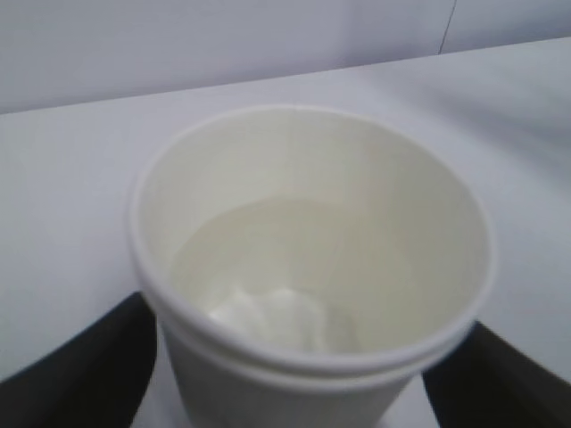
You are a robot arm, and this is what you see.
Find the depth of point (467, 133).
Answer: roughly 315 mm
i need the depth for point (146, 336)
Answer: roughly 91 mm
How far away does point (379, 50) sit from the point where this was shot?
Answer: roughly 412 mm
